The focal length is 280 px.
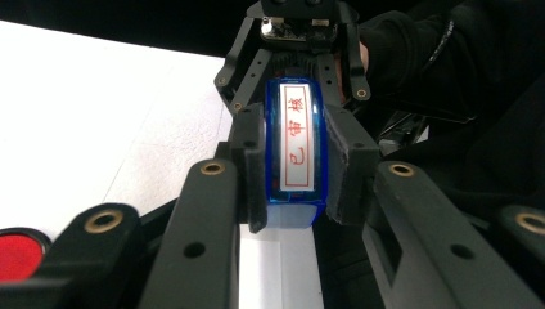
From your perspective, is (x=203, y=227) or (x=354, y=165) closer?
(x=203, y=227)

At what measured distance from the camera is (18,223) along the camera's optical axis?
0.750ft

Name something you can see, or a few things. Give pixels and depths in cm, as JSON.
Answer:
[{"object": "blue stamp", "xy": [296, 151], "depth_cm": 9.1}]

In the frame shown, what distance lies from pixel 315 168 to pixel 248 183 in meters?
0.023

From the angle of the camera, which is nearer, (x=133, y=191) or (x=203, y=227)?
(x=203, y=227)

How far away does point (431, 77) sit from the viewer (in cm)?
33.2

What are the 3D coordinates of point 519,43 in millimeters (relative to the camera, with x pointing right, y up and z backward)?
(257, 116, -288)

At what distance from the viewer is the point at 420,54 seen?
309 millimetres

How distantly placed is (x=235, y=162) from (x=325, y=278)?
0.200 metres

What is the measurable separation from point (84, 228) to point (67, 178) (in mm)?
263

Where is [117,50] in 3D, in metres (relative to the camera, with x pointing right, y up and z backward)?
(-0.254, 0.170, -0.455)

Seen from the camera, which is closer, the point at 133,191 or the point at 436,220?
the point at 436,220

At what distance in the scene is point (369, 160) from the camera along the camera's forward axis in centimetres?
8.4

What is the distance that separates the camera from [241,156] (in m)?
0.083

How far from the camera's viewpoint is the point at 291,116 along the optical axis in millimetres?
92

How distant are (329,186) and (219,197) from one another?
4.3 cm

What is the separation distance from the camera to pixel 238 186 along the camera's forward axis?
76 millimetres

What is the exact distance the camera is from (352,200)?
89mm
